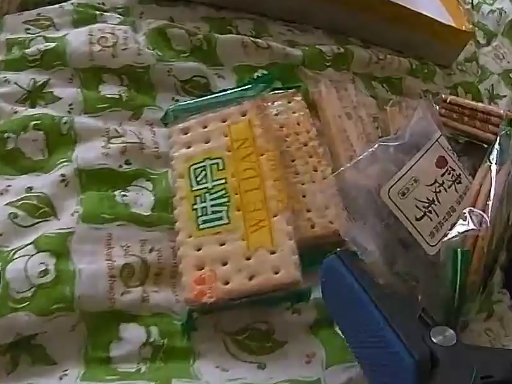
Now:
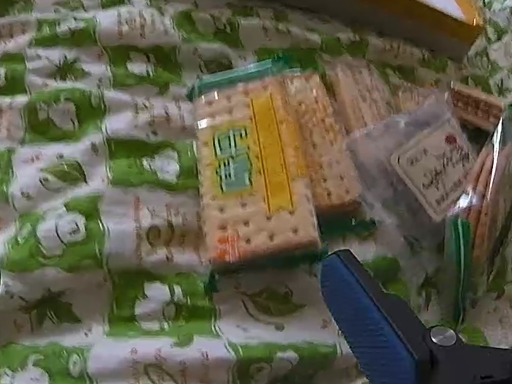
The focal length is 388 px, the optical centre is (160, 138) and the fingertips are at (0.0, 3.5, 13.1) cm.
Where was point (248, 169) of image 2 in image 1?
[226, 203]
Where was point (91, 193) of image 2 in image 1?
[61, 230]
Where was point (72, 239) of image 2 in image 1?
[42, 281]
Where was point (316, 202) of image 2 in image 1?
[298, 235]
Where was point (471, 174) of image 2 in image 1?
[467, 198]
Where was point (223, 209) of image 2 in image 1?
[200, 247]
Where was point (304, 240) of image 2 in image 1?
[285, 280]
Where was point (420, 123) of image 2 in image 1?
[410, 147]
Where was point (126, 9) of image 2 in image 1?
[98, 27]
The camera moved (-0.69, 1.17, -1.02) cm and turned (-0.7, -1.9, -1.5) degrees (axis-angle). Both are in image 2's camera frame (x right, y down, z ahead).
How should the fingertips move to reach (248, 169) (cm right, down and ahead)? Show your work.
Match in image 1: (226, 203)
Lens distortion: small
Without the rotation = (226, 203) rotated by (0.7, 1.9, 1.5) degrees = (237, 200)
Parallax in y = 200 - 169 = 31 px
Pixels from centre = 200 - 138 = 62 px
Depth = (focal length × move down - pixels from centre × move ahead) / parallax = (388 × 1.17 - 62 × (-1.02)) / 31 = (453.96 - (-63.24)) / 31 = 517.2 / 31 = 16.7 cm
Right of the camera = (x - centre x) × depth / focal length = (248 - 160) × 16.7 / 388 = 3.8 cm
Down from the camera = (y - centre y) × depth / focal length = (169 - 138) × 16.7 / 388 = 1.3 cm
From the fingertips = (right, down, depth) - fingertips = (3.8, 1.3, 16.7) - (0.0, 3.5, 13.1) = (3.8, -2.2, 3.6) cm
If I closed now, would that point be between the fingertips? no
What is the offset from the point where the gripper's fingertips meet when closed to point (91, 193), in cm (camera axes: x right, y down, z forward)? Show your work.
Match in image 1: (61, 230)
Lens distortion: too large to triangulate
Depth ≈ 17.0 cm
Right of the camera = (x - centre x) × depth / focal length = (91 - 160) × 17.0 / 388 = -3.0 cm
Down from the camera = (y - centre y) × depth / focal length = (193 - 138) × 17.0 / 388 = 2.4 cm
From the fingertips = (right, down, depth) - fingertips = (-3.0, 2.4, 17.0) - (0.0, 3.5, 13.1) = (-3.0, -1.1, 3.9) cm
If I closed now, would that point be between the fingertips? no
